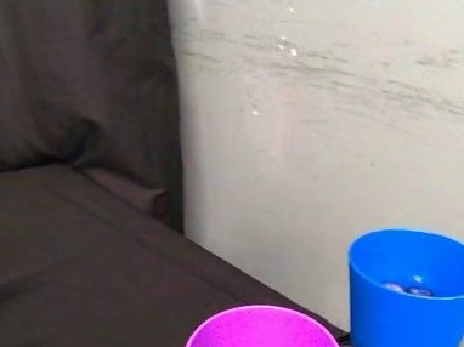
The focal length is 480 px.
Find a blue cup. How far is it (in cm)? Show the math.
Position in the image: (406, 334)
Edge pixels: (350, 287), (462, 337)
Size in pixels = sqrt((462 - 350)^2 + (337 - 287)^2) = 123 px
True size ≈ 5.2 cm
Depth = focal length * true size / size in pixels = 480 * 5.2 / 123 = 20.3 cm
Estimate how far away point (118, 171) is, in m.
0.820
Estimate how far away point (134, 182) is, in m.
0.840
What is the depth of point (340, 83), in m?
0.676
